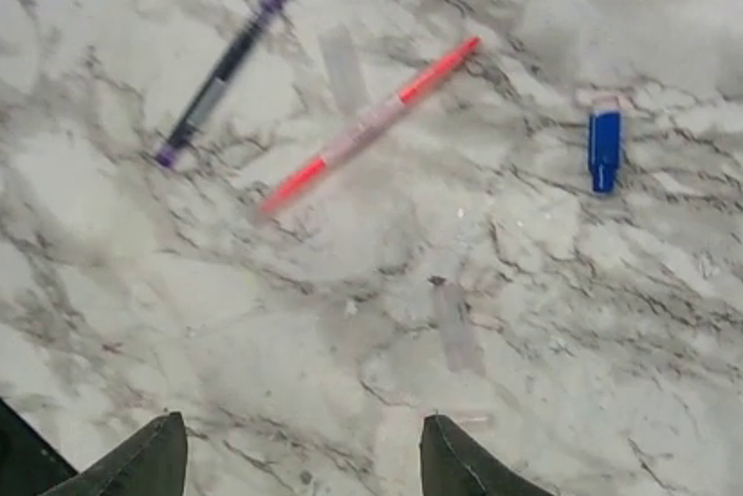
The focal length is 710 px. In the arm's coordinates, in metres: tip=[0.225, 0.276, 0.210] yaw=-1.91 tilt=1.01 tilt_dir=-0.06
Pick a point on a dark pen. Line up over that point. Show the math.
Dark pen: pixel (273, 0)
Spot straight below the gripper: (487, 411)
Error right in the image ≈ -0.107 m
Error up in the image ≈ 0.221 m
Image right, in the arm's axes = (cos(yaw), sin(yaw)) = (cos(-1.91), sin(-1.91)) = (-0.333, -0.943)
Image up, in the arm's axes = (-sin(yaw), cos(yaw)) = (0.943, -0.333)
Move = error right × image right + error up × image up = -0.107 × (-0.333, -0.943) + 0.221 × (0.943, -0.333) = (0.244, 0.027) m
Goal = tip + move = (0.225, 0.276) + (0.244, 0.027) = (0.469, 0.303) m
Distance to move = √(0.244² + 0.027²) = 0.245 m
Lined up to begin with (within 0.02 m)? 0.245 ≥ 0.02, so no
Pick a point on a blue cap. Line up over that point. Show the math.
Blue cap: pixel (605, 143)
Spot straight below the gripper: (487, 411)
Error right in the image ≈ 0.056 m
Error up in the image ≈ 0.114 m
Image right, in the arm's axes = (cos(yaw), sin(yaw)) = (cos(-1.91), sin(-1.91)) = (-0.333, -0.943)
Image up, in the arm's axes = (-sin(yaw), cos(yaw)) = (0.943, -0.333)
Move = error right × image right + error up × image up = 0.056 × (-0.333, -0.943) + 0.114 × (0.943, -0.333) = (0.089, -0.091) m
Goal = tip + move = (0.225, 0.276) + (0.089, -0.091) = (0.314, 0.185) m
Distance to move = √(0.089² + (-0.091)²) = 0.127 m
Lined up to begin with (within 0.02 m)? 0.127 ≥ 0.02, so no
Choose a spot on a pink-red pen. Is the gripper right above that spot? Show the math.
Pink-red pen: pixel (388, 112)
Spot straight below the gripper: (487, 411)
Error right in the image ≈ -0.042 m
Error up in the image ≈ 0.145 m
Image right, in the arm's axes = (cos(yaw), sin(yaw)) = (cos(-1.91), sin(-1.91)) = (-0.333, -0.943)
Image up, in the arm's axes = (-sin(yaw), cos(yaw)) = (0.943, -0.333)
Move = error right × image right + error up × image up = -0.042 × (-0.333, -0.943) + 0.145 × (0.943, -0.333) = (0.151, -0.009) m
Goal = tip + move = (0.225, 0.276) + (0.151, -0.009) = (0.376, 0.267) m
Distance to move = √(0.151² + (-0.009)²) = 0.151 m
Lined up (within 0.02 m)? 0.151 ≥ 0.02, so no
